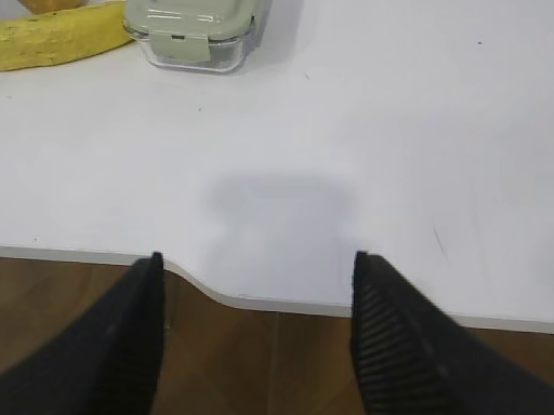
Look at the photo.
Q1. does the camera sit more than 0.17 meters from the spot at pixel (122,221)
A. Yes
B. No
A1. A

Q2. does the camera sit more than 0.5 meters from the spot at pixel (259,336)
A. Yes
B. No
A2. A

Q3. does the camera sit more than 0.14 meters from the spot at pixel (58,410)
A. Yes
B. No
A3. B

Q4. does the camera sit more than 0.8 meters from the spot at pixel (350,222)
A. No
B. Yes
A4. A

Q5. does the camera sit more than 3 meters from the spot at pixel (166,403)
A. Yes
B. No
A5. B

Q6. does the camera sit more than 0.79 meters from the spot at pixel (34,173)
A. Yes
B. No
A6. B

